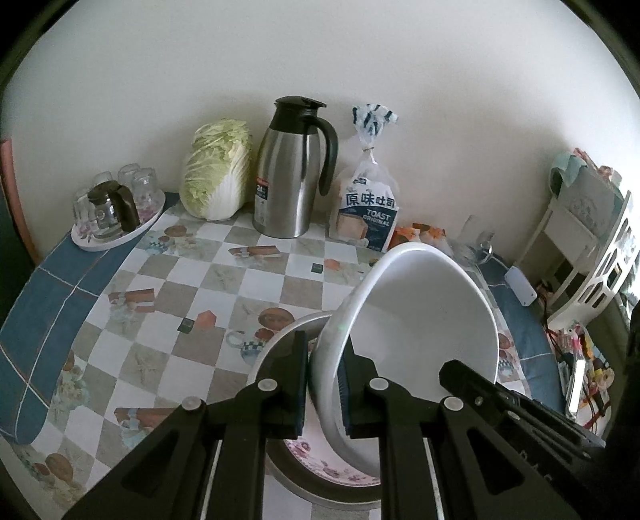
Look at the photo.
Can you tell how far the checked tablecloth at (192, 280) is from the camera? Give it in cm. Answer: 37.2 cm
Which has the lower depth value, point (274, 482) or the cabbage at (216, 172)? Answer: Point (274, 482)
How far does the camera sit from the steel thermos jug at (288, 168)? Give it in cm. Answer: 41.2 cm
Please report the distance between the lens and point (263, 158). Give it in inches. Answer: 16.0 in
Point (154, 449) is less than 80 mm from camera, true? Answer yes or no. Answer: Yes
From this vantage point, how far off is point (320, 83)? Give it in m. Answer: 0.397 m
